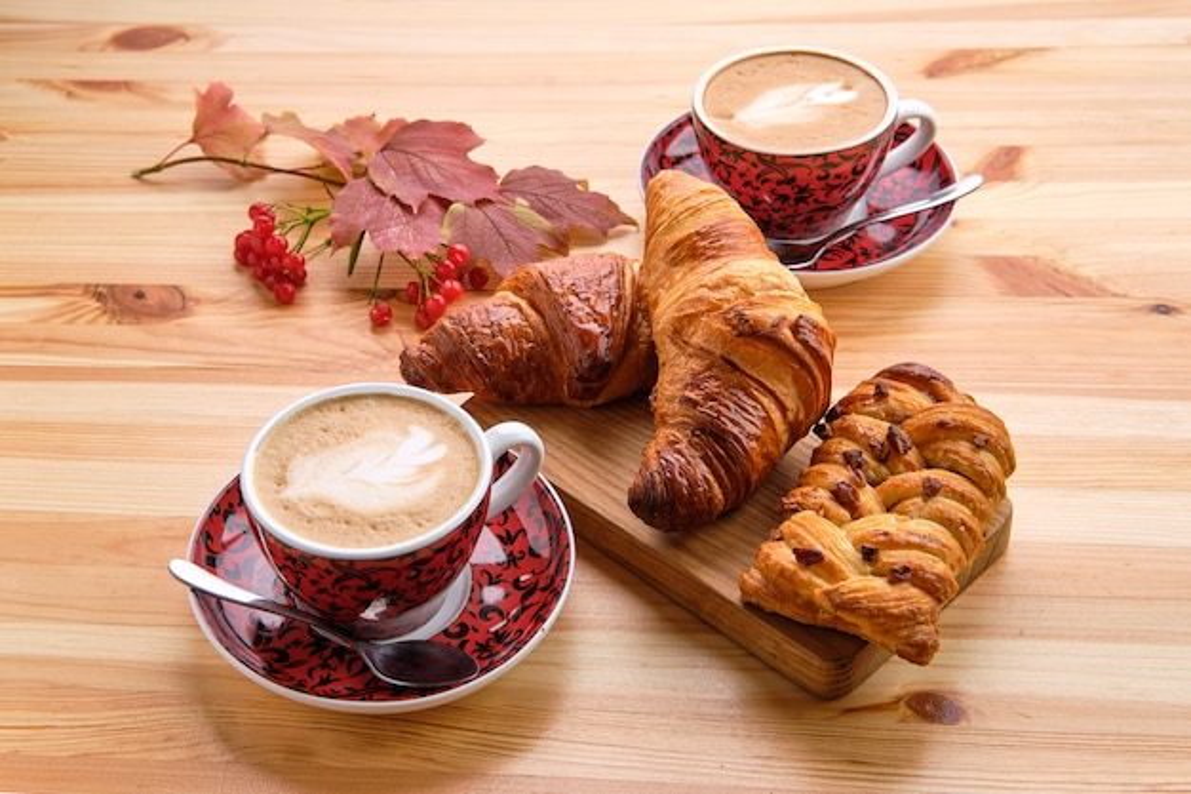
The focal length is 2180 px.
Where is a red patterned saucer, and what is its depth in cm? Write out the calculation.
Position in the image: (331, 669)
Edges: (202, 627), (567, 589)
Size in the image = √((567 - 202)² + (627 - 589)²) = 367 px
Real size ≈ 14.4 cm
Distance from the camera = focal length · real size / size in the image = 2180 · 14.4 / 367 = 85.5 cm
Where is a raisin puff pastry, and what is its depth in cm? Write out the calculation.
Position in the image: (885, 513)
Edges: (820, 623), (957, 391)
Size in the image = √((957 - 820)² + (623 - 391)²) = 269 px
Real size ≈ 10.4 cm
Distance from the camera = focal length · real size / size in the image = 2180 · 10.4 / 269 = 84.3 cm
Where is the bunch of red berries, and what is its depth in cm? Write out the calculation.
Position in the image: (434, 286)
Edges: (375, 326), (472, 263)
Size in the image = √((472 - 375)² + (326 - 263)²) = 116 px
Real size ≈ 5.6 cm
Distance from the camera = focal length · real size / size in the image = 2180 · 5.6 / 116 = 105.2 cm
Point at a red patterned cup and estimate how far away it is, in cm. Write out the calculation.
Position in the image: (381, 501)
Edges: (259, 532), (541, 459)
Size in the image = √((541 - 259)² + (532 - 459)²) = 291 px
Real size ≈ 10.9 cm
Distance from the camera = focal length · real size / size in the image = 2180 · 10.9 / 291 = 81.7 cm
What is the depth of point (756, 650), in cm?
85.0
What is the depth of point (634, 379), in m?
0.95
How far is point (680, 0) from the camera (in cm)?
130.5
